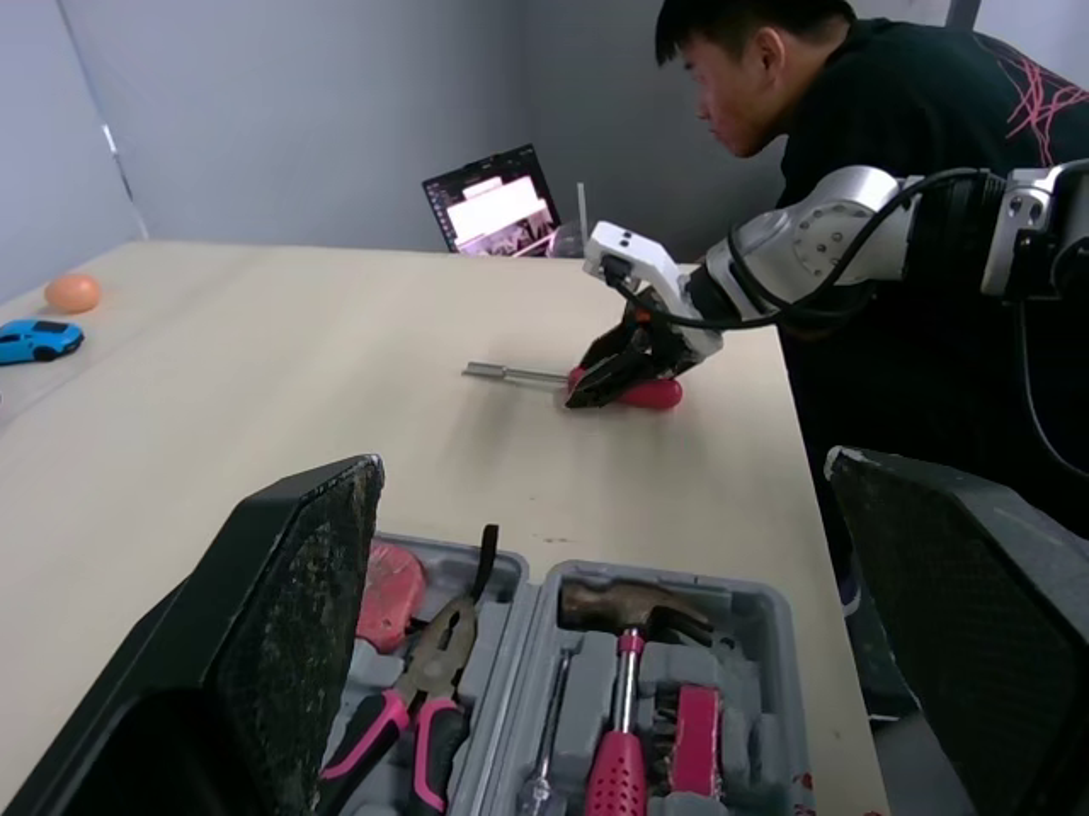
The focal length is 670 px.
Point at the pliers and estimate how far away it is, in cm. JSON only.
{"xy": [383, 714], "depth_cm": 26.8}
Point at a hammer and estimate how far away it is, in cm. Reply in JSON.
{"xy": [625, 607], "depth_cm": 31.5}
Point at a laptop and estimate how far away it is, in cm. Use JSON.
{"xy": [494, 204], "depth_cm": 109.6}
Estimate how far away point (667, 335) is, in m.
0.441
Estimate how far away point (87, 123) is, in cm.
80.0
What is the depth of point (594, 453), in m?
0.444
